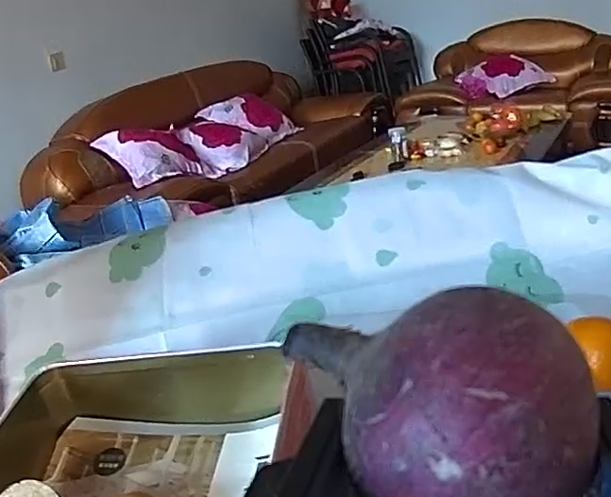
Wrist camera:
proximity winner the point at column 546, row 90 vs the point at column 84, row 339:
The point at column 84, row 339.
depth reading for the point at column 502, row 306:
9.2cm.
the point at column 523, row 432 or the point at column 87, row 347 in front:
The point at column 523, row 432.
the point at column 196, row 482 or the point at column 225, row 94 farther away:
The point at column 225, row 94.
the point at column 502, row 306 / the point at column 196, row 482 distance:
20.2cm.
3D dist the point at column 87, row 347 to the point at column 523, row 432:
33.7cm.
